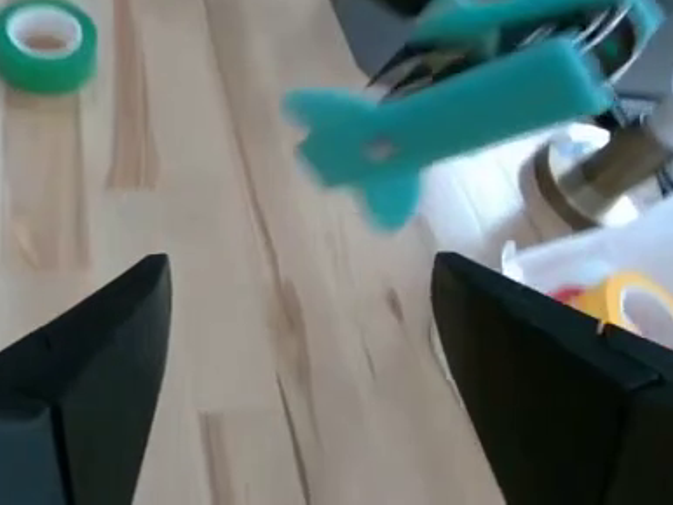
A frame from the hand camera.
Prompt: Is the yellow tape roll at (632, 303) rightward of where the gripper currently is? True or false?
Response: True.

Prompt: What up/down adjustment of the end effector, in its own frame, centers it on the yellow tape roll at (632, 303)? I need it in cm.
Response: 12.2 cm down.

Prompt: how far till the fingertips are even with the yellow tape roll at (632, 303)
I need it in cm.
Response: About 19.0 cm.

